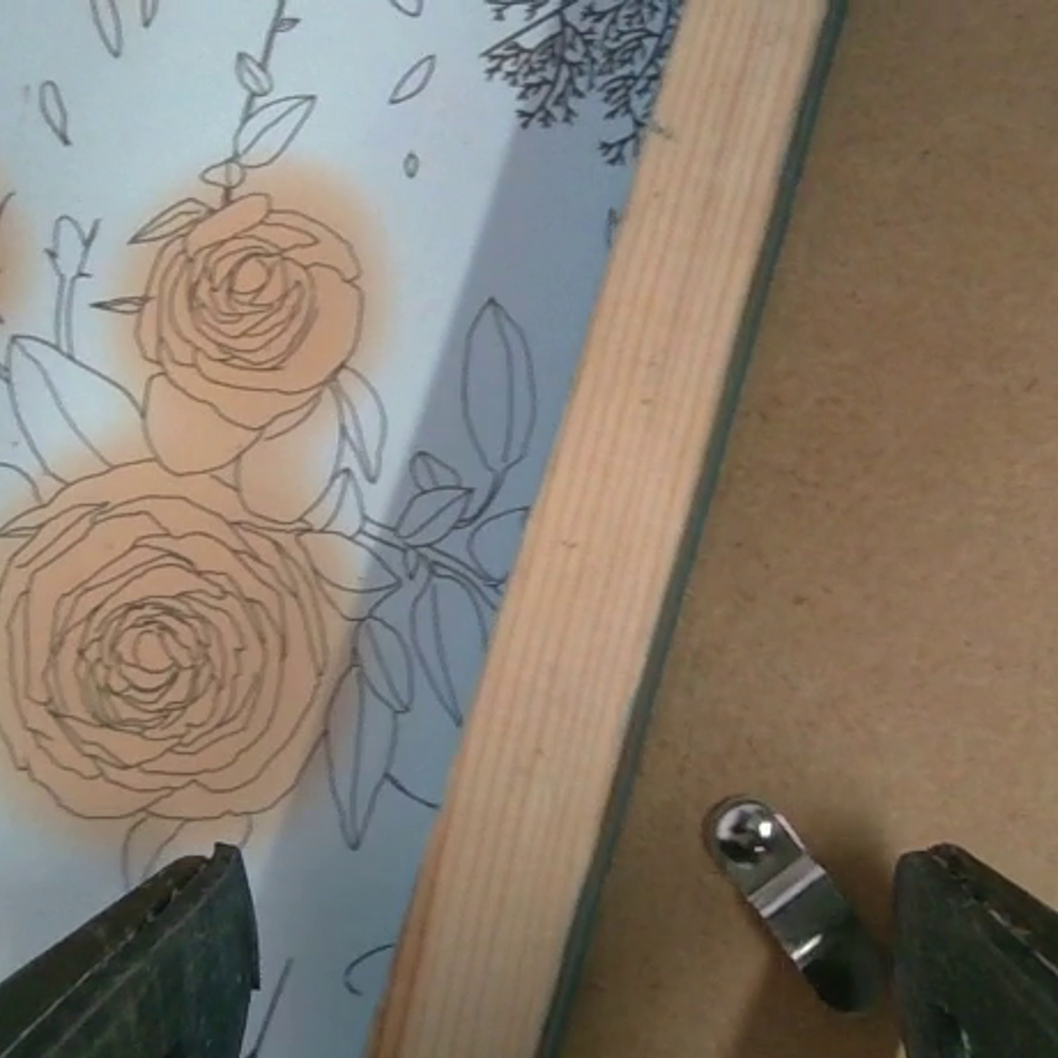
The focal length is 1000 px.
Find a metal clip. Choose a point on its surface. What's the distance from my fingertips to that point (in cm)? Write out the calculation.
Where the fingertips would meet: pixel (566, 909), depth ~ 9.5 cm
Metal clip: pixel (769, 868), depth ~ 9.8 cm
Forward = object depth - fingertip depth = 9.8 - 9.5 = 0.3 cm
Right of the fingertips ~ 2.0 cm
Down from the fingertips ~ -0.3 cm
Distance = sqrt(forward**2 + right**2 + down**2) = sqrt(0.3**2 + 2.0**2 + (-0.3)**2) = 2.0 cm
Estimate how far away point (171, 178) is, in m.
0.12
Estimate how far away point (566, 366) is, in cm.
11.7
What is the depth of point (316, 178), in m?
0.12
